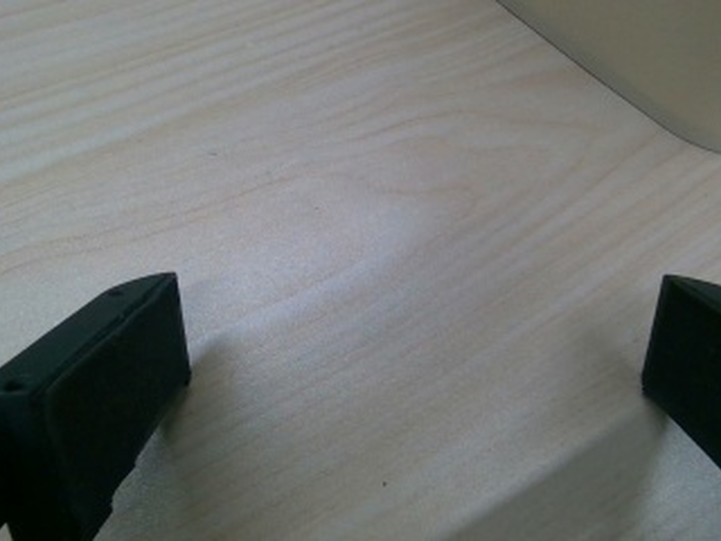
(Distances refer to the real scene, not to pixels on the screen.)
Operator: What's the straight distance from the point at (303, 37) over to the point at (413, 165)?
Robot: About 76 mm apart.
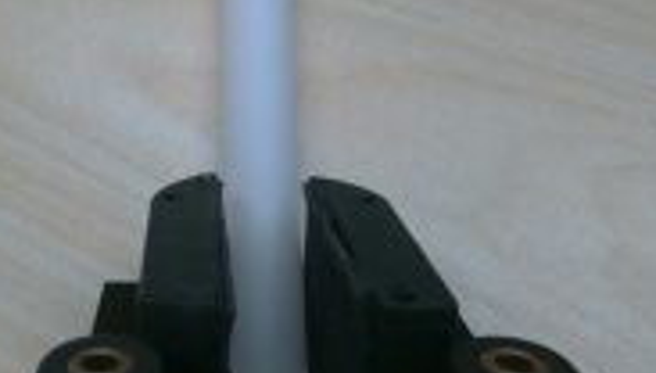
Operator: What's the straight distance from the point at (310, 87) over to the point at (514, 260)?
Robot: About 41 mm apart.
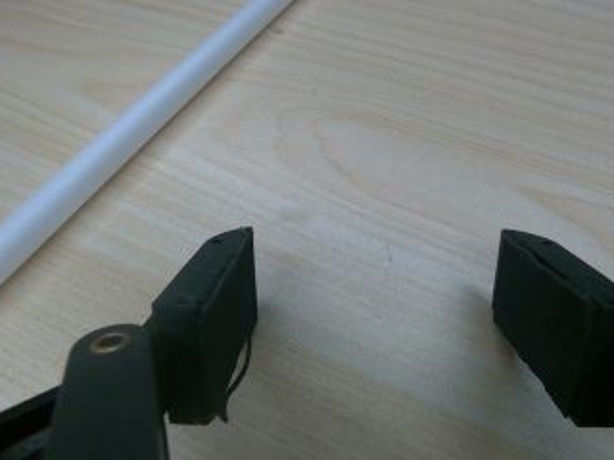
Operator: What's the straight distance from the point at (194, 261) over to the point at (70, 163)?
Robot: About 72 mm apart.
